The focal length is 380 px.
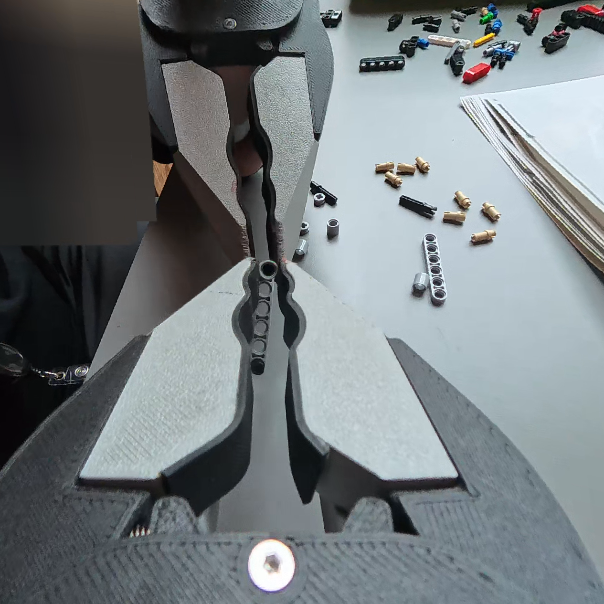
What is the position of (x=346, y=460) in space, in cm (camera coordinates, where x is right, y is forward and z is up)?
(0.7, 6.8, -2.8)

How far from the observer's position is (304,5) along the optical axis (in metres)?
0.180

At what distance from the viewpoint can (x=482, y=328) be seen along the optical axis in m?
0.198

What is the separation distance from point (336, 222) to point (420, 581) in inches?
8.09

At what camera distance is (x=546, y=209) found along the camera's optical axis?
24.0 cm

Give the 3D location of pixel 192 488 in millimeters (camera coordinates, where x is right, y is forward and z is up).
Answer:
(-19, 65, -32)

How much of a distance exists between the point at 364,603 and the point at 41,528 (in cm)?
4.7

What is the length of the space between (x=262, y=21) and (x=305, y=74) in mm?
30

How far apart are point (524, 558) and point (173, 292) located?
0.201 m

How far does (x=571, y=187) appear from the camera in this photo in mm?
233

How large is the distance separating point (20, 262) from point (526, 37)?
18.68 inches

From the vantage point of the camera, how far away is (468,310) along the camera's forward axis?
0.671 ft

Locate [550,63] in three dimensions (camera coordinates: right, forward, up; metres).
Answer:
(0.204, 0.339, 0.198)

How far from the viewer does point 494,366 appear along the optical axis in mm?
187

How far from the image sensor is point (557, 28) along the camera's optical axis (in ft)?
1.155

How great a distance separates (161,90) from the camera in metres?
0.160

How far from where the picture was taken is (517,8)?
403 millimetres
